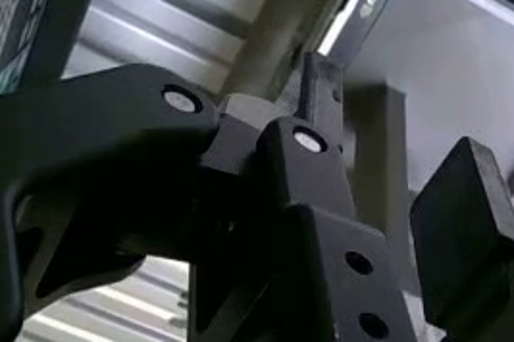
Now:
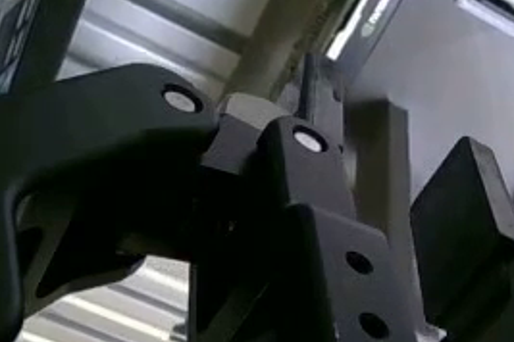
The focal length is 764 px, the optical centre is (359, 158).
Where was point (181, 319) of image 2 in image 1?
[186, 300]
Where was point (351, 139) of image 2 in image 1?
[349, 122]
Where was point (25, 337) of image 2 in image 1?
[35, 317]
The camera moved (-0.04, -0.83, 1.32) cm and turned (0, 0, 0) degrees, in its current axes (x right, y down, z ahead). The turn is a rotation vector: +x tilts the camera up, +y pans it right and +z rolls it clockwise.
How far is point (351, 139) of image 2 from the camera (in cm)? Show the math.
Match in image 1: (349, 122)
Lens distortion: small
Without the rotation = (349, 122) rotated by (0, 0, 0) degrees = (349, 122)
Disparity in y = 122 - 139 = -17 px
Pixels from centre = 122 - 158 = -36 px
Depth = (focal length * move down - pixels from centre * move ahead) / disparity = (764 * (-0.83) - (-36) * 1.32) / (-17) = (-634.12 - (-47.52)) / (-17) = -586.6 / (-17) = 34.5 cm
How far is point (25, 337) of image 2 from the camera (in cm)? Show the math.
Match in image 1: (35, 317)
Lens distortion: small
Without the rotation = (35, 317) rotated by (0, 0, 0) degrees = (35, 317)
Disparity in y = 317 - 337 = -20 px
Pixels from centre = 317 - 158 = 159 px
Depth = (focal length * move down - pixels from centre * move ahead) / disparity = (764 * (-0.83) - 159 * 1.32) / (-20) = (-634.12 - 209.88) / (-20) = -844 / (-20) = 42.2 cm
